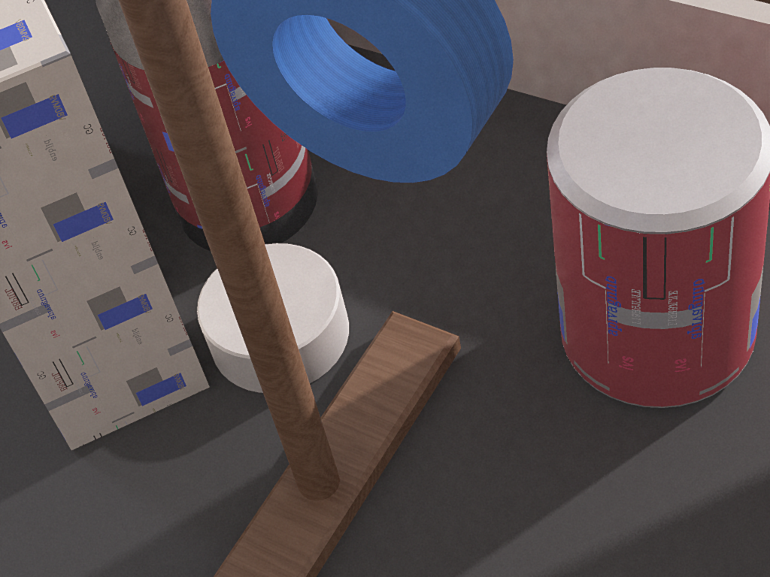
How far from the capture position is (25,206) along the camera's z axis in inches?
18.90

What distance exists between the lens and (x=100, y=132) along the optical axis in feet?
1.55

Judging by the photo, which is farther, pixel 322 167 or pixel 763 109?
pixel 322 167

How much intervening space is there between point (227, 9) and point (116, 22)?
0.24 metres

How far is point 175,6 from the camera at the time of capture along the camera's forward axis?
0.35 m

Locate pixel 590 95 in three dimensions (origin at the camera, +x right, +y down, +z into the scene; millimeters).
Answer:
(70, -66, 504)

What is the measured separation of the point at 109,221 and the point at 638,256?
177mm

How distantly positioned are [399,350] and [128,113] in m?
0.20

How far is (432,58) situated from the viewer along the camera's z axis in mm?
290

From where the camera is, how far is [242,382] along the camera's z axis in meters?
0.58

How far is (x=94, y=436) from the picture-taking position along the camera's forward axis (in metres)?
0.58

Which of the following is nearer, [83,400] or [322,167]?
[83,400]

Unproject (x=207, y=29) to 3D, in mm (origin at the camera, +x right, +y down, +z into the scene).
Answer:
(-64, -93, 531)

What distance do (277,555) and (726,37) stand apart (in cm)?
26.3

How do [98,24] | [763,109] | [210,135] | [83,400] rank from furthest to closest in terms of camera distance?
1. [98,24]
2. [763,109]
3. [83,400]
4. [210,135]

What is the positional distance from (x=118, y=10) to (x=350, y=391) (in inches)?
6.49

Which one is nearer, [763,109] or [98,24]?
[763,109]

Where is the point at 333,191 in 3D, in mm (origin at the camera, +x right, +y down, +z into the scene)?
(-22, -42, 643)

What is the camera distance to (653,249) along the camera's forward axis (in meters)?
0.47

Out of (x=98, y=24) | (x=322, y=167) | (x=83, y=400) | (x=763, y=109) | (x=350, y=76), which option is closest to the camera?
(x=350, y=76)

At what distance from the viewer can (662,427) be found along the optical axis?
54.7cm

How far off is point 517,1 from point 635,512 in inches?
8.78

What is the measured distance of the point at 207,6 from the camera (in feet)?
1.73
